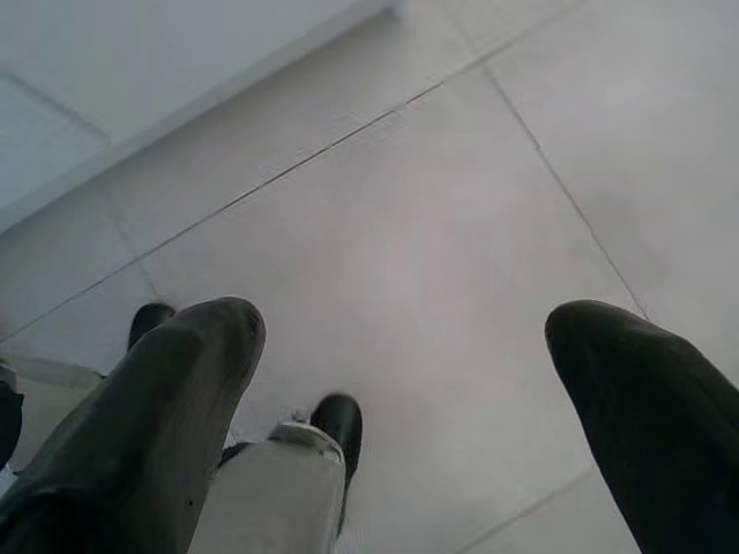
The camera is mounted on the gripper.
The depth of the spot at (477, 476) is 63.5 cm.
The depth of the spot at (519, 508) is 63.2 cm.
The depth of the spot at (405, 249) is 64.9 cm.
The depth of the spot at (412, 431) is 64.0 cm.
The depth of the spot at (76, 284) is 65.0 cm.
